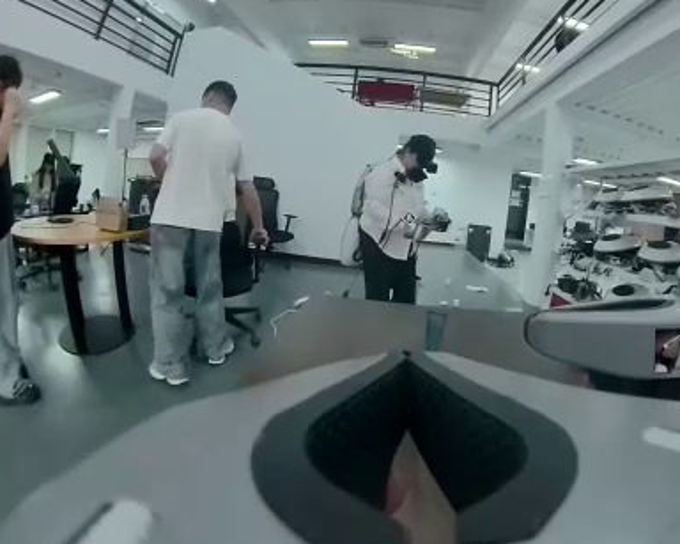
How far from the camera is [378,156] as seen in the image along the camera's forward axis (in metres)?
3.40

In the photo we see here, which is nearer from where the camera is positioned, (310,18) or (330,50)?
(310,18)

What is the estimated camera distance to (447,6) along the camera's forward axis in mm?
3957

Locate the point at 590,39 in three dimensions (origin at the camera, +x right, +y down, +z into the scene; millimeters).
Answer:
(1930, -1840, 1029)

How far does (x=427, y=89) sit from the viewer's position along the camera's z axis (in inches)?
167.87

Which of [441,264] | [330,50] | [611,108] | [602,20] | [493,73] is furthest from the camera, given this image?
[330,50]

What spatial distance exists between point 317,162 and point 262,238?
2.14 metres

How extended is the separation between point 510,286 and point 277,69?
4.57 m

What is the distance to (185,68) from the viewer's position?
3.38 meters

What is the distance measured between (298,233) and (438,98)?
3756 millimetres

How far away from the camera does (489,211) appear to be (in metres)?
5.37

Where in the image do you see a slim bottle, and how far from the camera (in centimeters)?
(434, 328), 46.1 centimeters

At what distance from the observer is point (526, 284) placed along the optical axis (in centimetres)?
259.9

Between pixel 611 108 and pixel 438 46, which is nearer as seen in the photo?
pixel 611 108

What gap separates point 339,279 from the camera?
336.5 cm

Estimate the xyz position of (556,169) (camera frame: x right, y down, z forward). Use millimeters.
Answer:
(2196, -1010, 2024)

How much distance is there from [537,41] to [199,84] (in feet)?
16.57

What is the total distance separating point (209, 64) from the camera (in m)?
3.29
